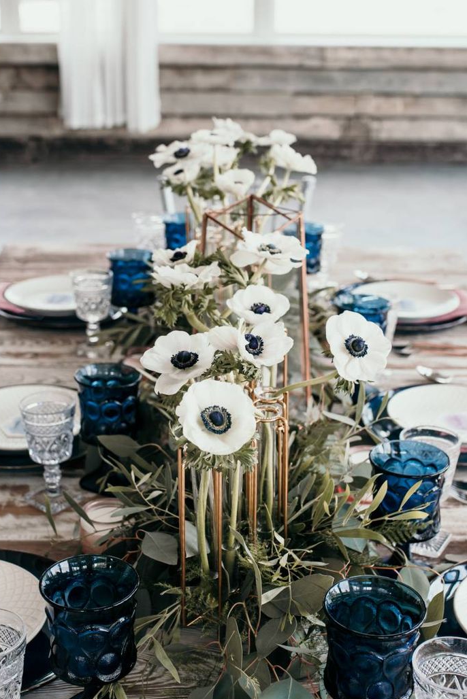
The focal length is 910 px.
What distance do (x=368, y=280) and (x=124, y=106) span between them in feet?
13.1

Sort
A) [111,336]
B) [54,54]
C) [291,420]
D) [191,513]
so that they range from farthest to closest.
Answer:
[54,54] → [111,336] → [291,420] → [191,513]

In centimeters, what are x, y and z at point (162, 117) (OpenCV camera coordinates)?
(-45, -148, 581)

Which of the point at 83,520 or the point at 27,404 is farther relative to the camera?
the point at 27,404

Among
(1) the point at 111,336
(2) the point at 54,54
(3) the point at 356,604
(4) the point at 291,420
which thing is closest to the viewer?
(3) the point at 356,604

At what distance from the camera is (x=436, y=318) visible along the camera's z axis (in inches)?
71.8

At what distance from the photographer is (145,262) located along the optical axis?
175cm

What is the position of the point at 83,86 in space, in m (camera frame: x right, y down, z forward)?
(-0.92, -1.61, 5.57)

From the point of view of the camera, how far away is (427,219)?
4.92 meters

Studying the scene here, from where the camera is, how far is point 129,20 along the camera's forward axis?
5.46m

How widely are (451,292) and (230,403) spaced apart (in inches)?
53.9

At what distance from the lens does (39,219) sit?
4823 millimetres

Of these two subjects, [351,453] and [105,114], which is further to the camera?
[105,114]

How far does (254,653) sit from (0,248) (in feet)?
12.2

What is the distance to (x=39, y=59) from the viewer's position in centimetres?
567

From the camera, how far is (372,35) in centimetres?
596

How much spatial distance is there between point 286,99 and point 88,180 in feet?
4.47

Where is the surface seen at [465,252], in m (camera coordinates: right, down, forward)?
(1.11, -0.46, 4.38)

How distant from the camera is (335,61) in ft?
18.8

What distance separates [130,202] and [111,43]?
3.62ft

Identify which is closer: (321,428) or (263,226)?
(321,428)

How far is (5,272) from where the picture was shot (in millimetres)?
2161

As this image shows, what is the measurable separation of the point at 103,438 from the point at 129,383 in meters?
0.17
